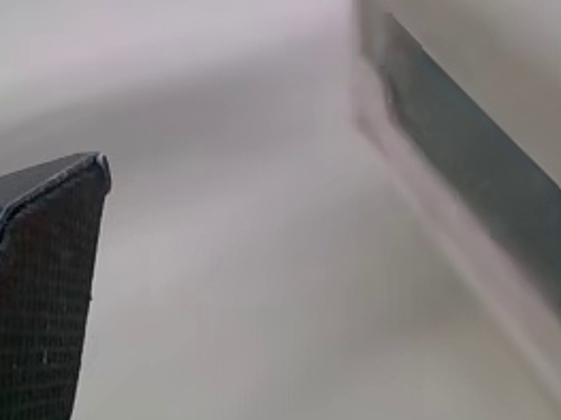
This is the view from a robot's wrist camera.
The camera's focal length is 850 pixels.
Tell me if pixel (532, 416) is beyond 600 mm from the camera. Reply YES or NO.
NO.
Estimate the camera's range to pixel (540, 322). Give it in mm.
261 mm.
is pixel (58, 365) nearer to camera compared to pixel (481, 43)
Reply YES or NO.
YES.
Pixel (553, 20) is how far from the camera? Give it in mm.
106 mm.
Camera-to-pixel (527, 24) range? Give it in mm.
109 mm.
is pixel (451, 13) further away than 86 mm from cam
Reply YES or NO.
YES.
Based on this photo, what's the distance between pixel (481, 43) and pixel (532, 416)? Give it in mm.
156 mm.
